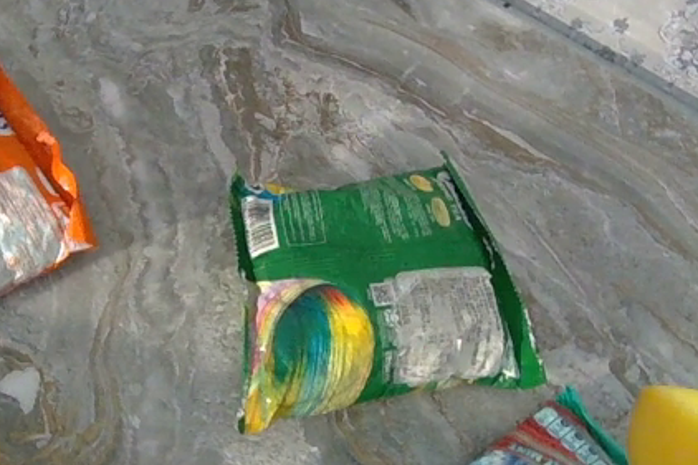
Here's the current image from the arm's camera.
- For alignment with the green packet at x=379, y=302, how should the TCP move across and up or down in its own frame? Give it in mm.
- Right 35 millimeters / down 115 millimeters
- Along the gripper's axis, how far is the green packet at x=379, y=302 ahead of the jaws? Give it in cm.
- ~18.6 centimeters
